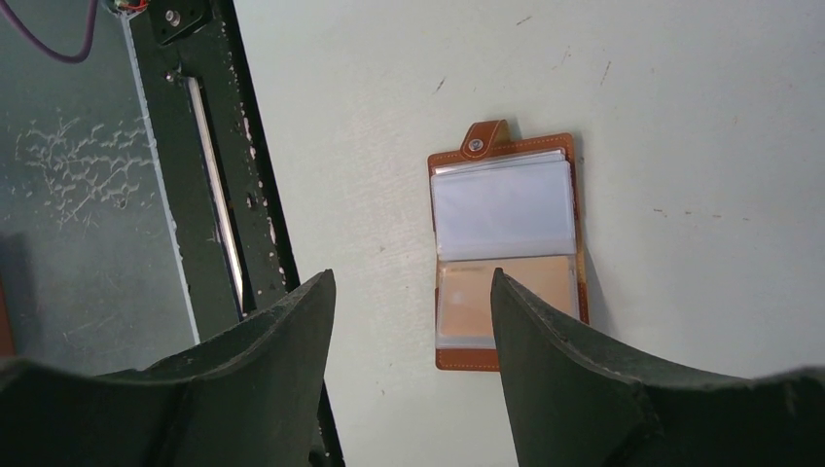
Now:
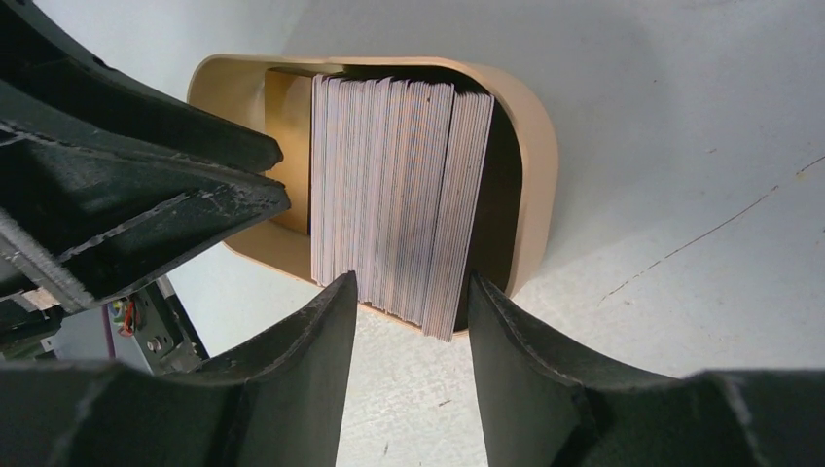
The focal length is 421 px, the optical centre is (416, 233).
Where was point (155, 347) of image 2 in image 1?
[173, 19]
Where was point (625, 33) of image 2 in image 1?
out of view
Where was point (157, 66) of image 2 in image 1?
out of view
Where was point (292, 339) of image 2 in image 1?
on the gripper
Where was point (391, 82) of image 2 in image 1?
out of view
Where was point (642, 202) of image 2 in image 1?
out of view
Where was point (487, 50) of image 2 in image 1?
out of view
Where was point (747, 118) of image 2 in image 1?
out of view
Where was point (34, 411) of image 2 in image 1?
on the gripper
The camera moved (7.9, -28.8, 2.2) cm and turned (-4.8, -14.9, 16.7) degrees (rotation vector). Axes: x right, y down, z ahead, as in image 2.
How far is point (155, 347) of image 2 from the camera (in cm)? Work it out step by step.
Same point in image 1: (173, 19)
Lens distortion: small
With the camera's turn undone = (173, 19) rotated by (4.8, 14.9, -16.7) degrees = (246, 61)
Disparity in y = 61 - 347 = -286 px
Pixels from centre = 61 - 233 = -172 px
Depth = (focal length * move down - pixels from centre * move ahead) / disparity = (421 * (-28.8) - (-172) * 2.2) / (-286) = (-12124.8 - (-378.4)) / (-286) = -11746.4 / (-286) = 41.1 cm
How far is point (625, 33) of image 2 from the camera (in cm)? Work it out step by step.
Same point in image 1: out of view, so can't triangulate
Estimated depth ≈ 13.8 cm
